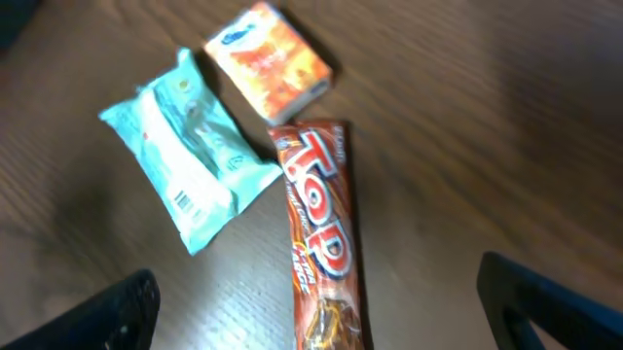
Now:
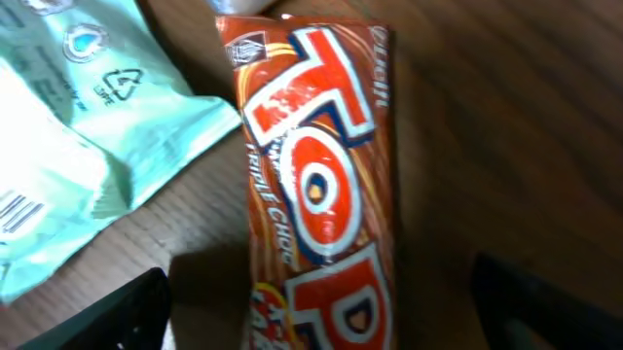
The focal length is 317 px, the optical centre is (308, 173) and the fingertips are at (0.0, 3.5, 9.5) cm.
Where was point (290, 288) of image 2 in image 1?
[307, 241]
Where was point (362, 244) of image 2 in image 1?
[333, 219]
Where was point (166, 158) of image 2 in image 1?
[252, 191]
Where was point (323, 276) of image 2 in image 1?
[318, 233]
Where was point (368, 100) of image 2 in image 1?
[333, 160]
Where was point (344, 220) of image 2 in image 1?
[324, 210]
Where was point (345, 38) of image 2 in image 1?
[322, 135]
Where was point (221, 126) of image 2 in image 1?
[274, 176]
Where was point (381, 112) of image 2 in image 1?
[340, 164]
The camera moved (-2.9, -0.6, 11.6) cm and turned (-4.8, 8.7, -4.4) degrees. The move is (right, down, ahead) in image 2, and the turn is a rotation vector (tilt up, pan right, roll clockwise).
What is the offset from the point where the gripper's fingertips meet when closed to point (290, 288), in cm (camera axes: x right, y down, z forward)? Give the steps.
Match in image 1: (307, 241)
Lens distortion: small
Corrected for the turn = (307, 241) rotated by (4.8, -8.7, 4.4) degrees = (255, 212)
Shift in y = 212 - 288 = -76 px
Pixels from centre = 212 - 173 = 39 px
Depth = (focal length * move down - pixels from centre * move ahead) / shift = (317 * (-0.6) - 39 * 11.6) / (-76) = (-190.2 - 452.4) / (-76) = -642.6 / (-76) = 8.5 cm
Right of the camera = (x - centre x) * depth / focal length = (290 - 308) * 8.5 / 317 = -0.5 cm
Down from the camera = (y - centre y) * depth / focal length = (288 - 173) * 8.5 / 317 = 3.1 cm
From the fingertips = (right, down, depth) - fingertips = (-0.5, 3.1, 8.5) - (0.0, 3.5, 9.5) = (-0.5, -0.4, -1.0) cm
Between the fingers? yes
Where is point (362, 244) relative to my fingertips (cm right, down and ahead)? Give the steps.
Match in image 1: (333, 219)
Lens distortion: small
Corrected for the turn = (333, 219) rotated by (4.8, -8.7, 4.4) degrees = (282, 192)
Shift in x = 282 - 362 = -80 px
Pixels from centre = 282 - 308 = -26 px
Depth = (focal length * move right - pixels from centre * move ahead) / shift = (317 * (-2.9) - (-26) * 11.6) / (-80) = (-919.3 - (-301.6)) / (-80) = -617.7 / (-80) = 7.7 cm
Right of the camera = (x - centre x) * depth / focal length = (362 - 308) * 7.7 / 317 = 1.3 cm
Down from the camera = (y - centre y) * depth / focal length = (244 - 173) * 7.7 / 317 = 1.7 cm
From the fingertips = (right, down, depth) - fingertips = (1.3, 1.7, 7.7) - (0.0, 3.5, 9.5) = (1.3, -1.8, -1.8) cm
Between the fingers? no
